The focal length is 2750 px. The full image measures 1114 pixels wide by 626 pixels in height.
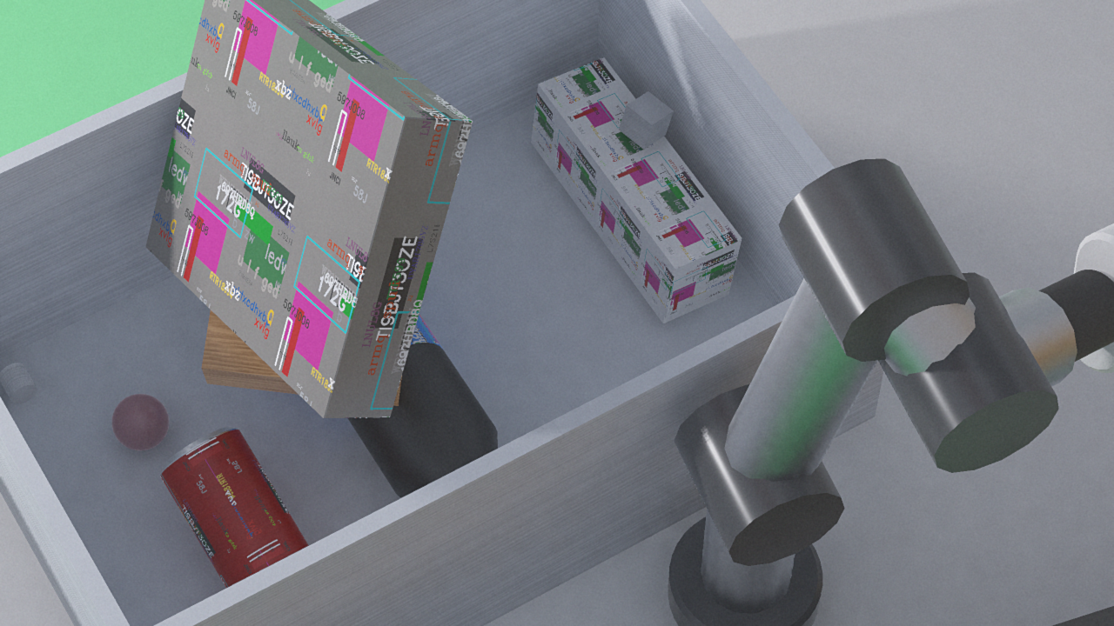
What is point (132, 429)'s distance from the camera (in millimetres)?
2041

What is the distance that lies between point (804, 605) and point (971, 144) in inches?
18.20

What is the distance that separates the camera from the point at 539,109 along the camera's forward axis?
7.145 feet

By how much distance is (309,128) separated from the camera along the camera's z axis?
1.84 m

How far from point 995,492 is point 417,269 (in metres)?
0.52

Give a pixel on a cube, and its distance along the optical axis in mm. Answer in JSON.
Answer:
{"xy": [646, 120], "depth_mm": 2108}

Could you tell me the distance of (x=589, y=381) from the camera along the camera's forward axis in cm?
210.6

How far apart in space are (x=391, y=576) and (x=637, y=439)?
195 millimetres

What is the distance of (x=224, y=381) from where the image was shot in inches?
78.07

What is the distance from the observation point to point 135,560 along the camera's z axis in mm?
2024

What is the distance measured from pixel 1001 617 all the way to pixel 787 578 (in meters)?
0.17

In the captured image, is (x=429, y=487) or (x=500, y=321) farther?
(x=500, y=321)

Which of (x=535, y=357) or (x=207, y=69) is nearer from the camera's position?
(x=207, y=69)

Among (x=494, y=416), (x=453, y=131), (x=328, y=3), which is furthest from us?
(x=328, y=3)

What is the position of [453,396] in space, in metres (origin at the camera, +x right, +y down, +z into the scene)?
(-0.075, 0.061, 2.004)

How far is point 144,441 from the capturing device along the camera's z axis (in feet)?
6.71

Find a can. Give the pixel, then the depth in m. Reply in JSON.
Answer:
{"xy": [231, 505], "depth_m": 1.954}

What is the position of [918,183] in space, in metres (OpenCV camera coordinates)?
(0.291, -0.104, 2.208)

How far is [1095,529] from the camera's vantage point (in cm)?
204.0
